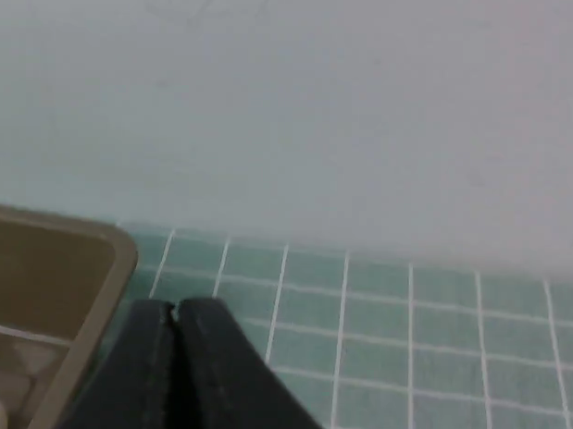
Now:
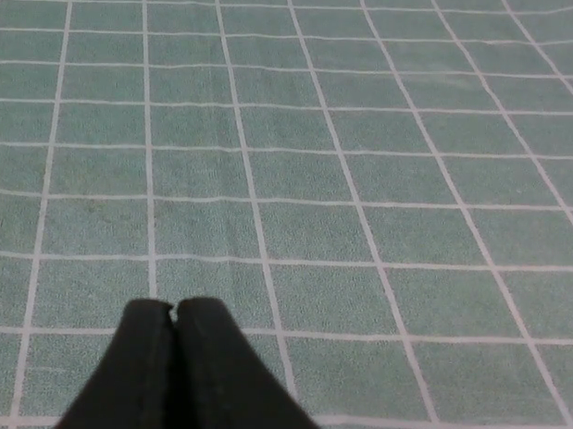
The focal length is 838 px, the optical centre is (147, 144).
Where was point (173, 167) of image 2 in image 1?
out of view
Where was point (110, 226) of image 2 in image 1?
out of view
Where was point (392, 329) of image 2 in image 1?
out of view
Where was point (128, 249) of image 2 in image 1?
out of view
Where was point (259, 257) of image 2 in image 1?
out of view
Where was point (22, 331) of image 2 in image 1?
out of view
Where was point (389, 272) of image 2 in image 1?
out of view
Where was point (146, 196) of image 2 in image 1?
out of view
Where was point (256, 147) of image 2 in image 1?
out of view
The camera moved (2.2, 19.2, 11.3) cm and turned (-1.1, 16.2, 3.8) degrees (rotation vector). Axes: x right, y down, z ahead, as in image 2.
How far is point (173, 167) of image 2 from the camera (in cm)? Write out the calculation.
In image 1: out of view, so can't triangulate
Depth: about 40.9 cm
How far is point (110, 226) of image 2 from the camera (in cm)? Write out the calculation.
In image 1: out of view, so can't triangulate
Depth: about 37.2 cm
